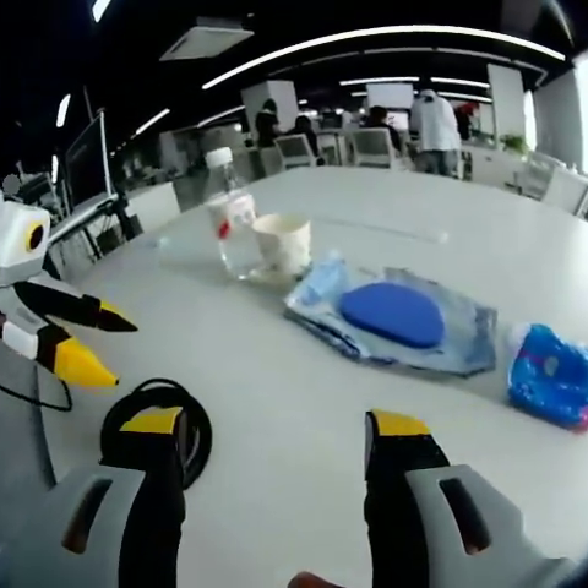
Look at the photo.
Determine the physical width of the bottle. ~55 mm.
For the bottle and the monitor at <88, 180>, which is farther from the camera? The monitor.
